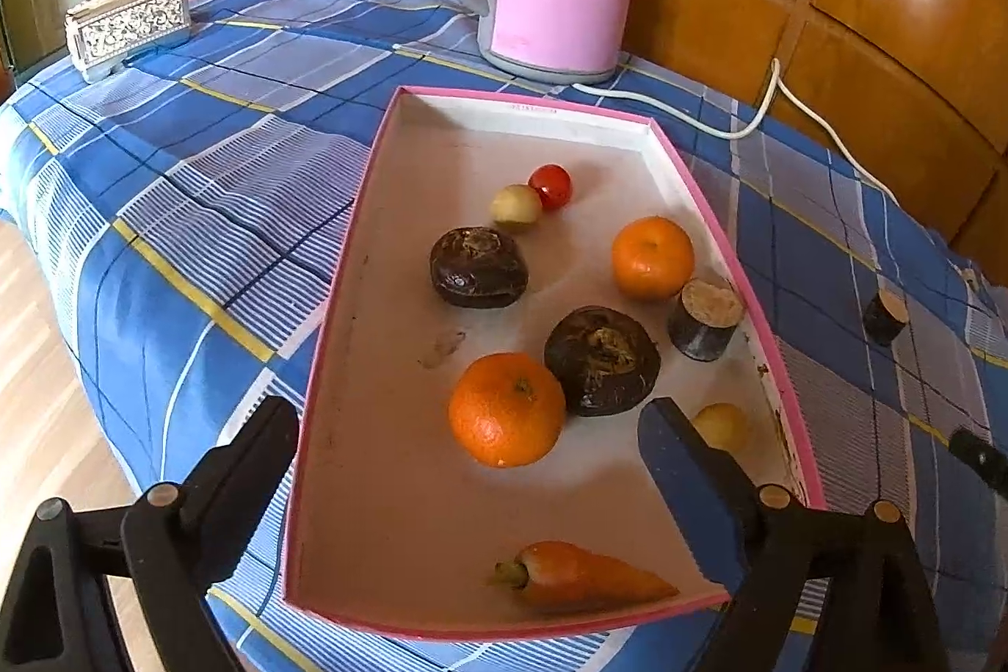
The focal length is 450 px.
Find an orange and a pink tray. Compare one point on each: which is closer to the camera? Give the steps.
Orange: at (506, 410), depth ~ 13.5 cm
Pink tray: at (332, 317), depth ~ 16.4 cm
Depths: 13.5 < 16.4
Closer to the camera: orange
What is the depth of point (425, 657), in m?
0.14
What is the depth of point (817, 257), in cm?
27.7
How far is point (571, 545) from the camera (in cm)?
12.3
